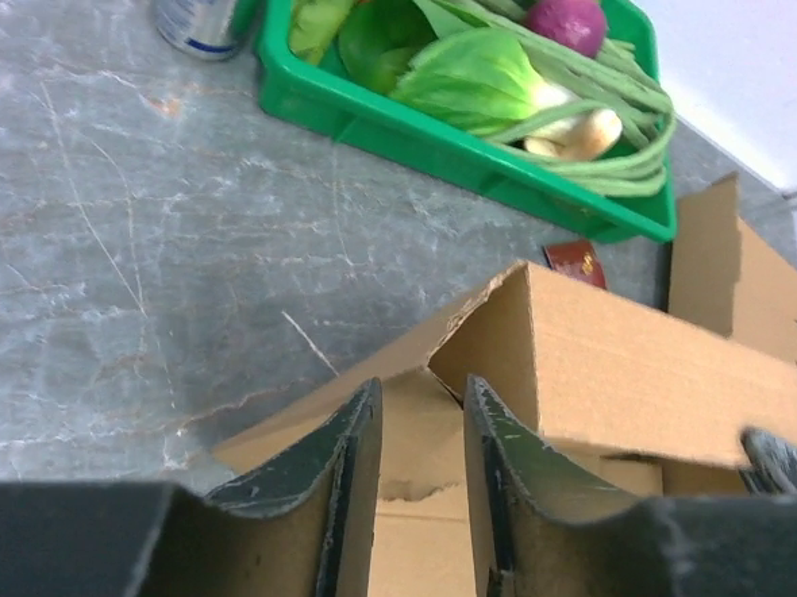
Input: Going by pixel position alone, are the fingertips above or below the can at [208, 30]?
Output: Below.
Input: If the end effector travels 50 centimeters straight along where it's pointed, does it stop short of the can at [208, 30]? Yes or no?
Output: No.
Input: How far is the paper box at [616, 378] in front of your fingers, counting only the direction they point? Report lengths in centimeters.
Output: About 2.7 centimeters.
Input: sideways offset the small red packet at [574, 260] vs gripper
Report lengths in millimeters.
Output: 134 millimeters right.
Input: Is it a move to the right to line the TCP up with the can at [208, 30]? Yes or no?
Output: No.
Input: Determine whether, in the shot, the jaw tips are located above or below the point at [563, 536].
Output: Above.
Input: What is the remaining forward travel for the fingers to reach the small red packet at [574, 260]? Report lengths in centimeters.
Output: About 26.7 centimeters.
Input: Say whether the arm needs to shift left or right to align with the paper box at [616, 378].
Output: Right.
